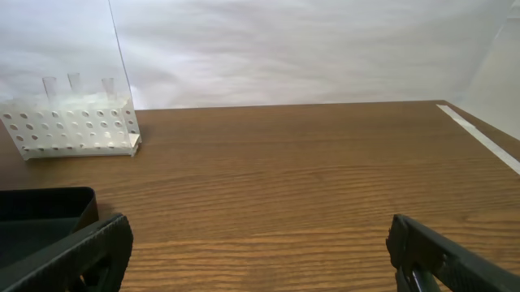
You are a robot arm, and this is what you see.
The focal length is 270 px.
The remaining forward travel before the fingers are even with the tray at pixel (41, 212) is 0.13 m.
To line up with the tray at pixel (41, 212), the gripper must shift left.
